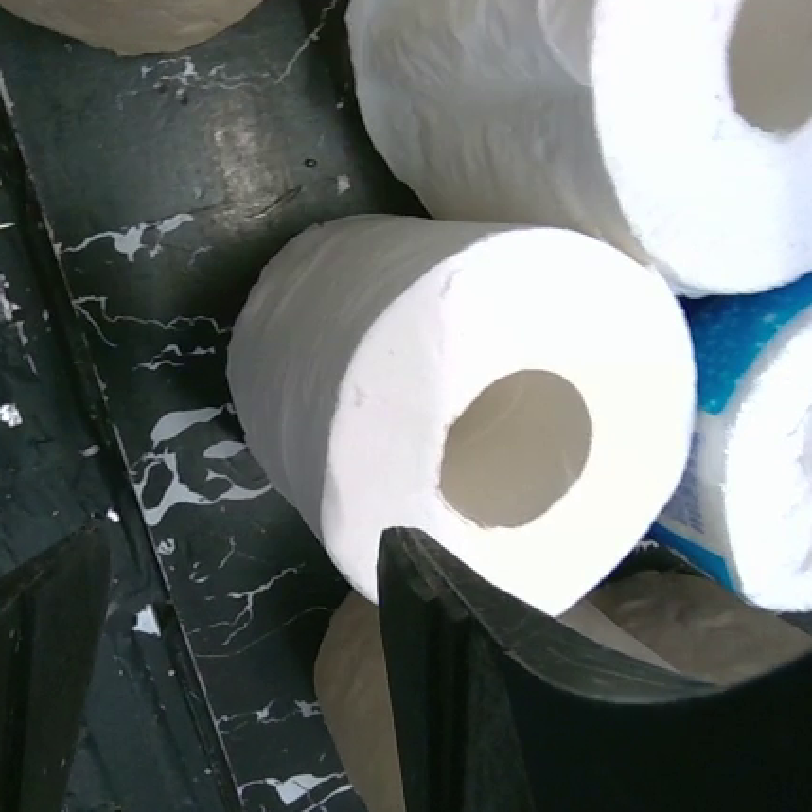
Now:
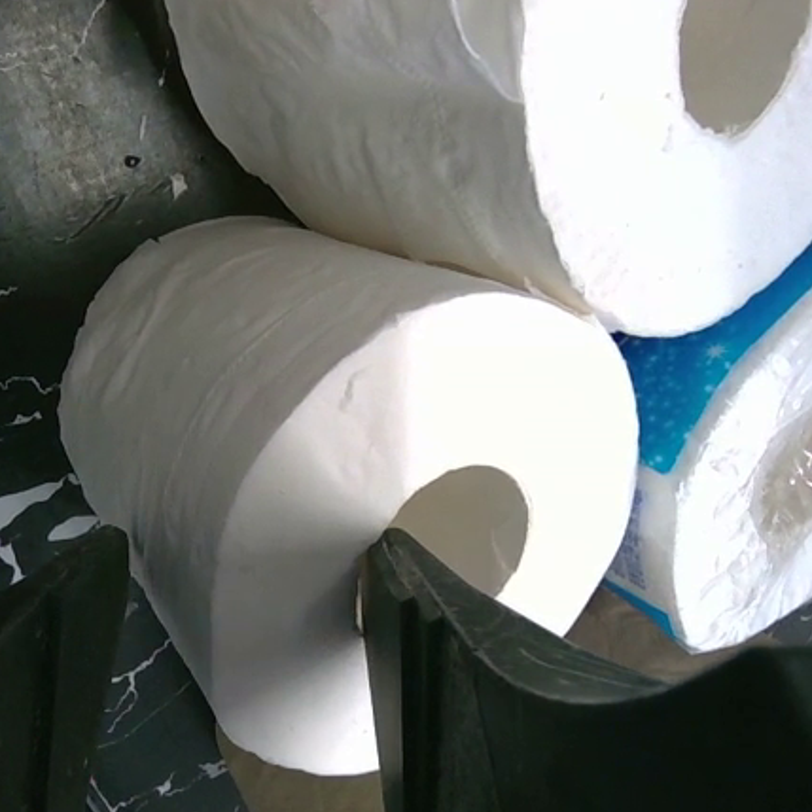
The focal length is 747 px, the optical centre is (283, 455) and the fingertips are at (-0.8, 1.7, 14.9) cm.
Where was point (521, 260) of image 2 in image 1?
[596, 219]
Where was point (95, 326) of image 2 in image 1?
[266, 278]
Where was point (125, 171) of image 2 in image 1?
[305, 169]
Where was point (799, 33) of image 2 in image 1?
out of view
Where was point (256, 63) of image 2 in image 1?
[410, 83]
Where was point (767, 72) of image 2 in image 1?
out of view
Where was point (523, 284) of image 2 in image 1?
[593, 233]
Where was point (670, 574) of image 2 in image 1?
[723, 514]
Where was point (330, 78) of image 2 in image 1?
[463, 88]
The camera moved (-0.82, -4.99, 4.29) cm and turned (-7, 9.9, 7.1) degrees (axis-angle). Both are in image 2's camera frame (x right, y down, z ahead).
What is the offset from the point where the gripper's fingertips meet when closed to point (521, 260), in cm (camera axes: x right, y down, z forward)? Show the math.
Match in image 1: (596, 219)
Lens distortion: small
Without the rotation = (596, 219) rotated by (7, -9.9, -7.1) degrees = (428, 100)
Shift in y = 100 - 260 = -160 px
Pixels from centre = 100 - 455 = -355 px
Depth = (focal length * move down - pixels from centre * move ahead) / shift = (747 * (-4.99) - (-355) * 4.29) / (-160) = (-3727.53 - (-1522.95)) / (-160) = -2204.58 / (-160) = 13.8 cm
Right of the camera = (x - centre x) * depth / focal length = (521 - 283) * 13.8 / 747 = 4.4 cm
Down from the camera = (y - centre y) * depth / focal length = (260 - 455) * 13.8 / 747 = -3.6 cm
From the fingertips = (right, down, depth) - fingertips = (4.4, -3.6, 13.8) - (-0.8, 1.7, 14.9) = (5.2, -5.3, -1.1) cm
Between the fingers? no
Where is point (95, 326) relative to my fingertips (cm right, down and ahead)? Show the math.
Match in image 1: (266, 278)
Lens distortion: small
Without the rotation = (266, 278) rotated by (7, -9.9, -7.1) degrees = (103, 185)
Shift in y = 185 - 326 = -141 px
Pixels from centre = 185 - 455 = -270 px
Depth = (focal length * move down - pixels from centre * move ahead) / shift = (747 * (-4.99) - (-270) * 4.29) / (-141) = (-3727.53 - (-1158.3)) / (-141) = -2569.23 / (-141) = 18.2 cm
Right of the camera = (x - centre x) * depth / focal length = (95 - 283) * 18.2 / 747 = -4.6 cm
Down from the camera = (y - centre y) * depth / focal length = (326 - 455) * 18.2 / 747 = -3.1 cm
From the fingertips = (right, down, depth) - fingertips = (-4.6, -3.1, 18.2) - (-0.8, 1.7, 14.9) = (-3.8, -4.8, 3.3) cm
Between the fingers? no
